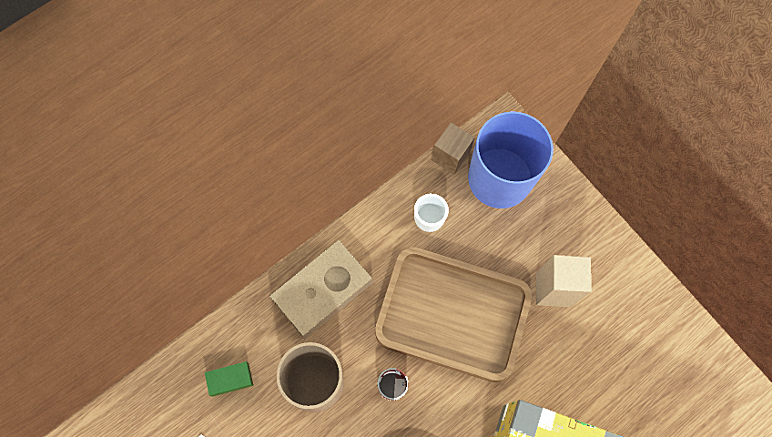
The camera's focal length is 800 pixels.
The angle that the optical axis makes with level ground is 74°.
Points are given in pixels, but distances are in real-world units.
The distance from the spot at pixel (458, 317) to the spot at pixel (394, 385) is 10.4 centimetres.
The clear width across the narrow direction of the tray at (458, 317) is 10.3 centimetres.
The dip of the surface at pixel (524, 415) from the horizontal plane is 0°.
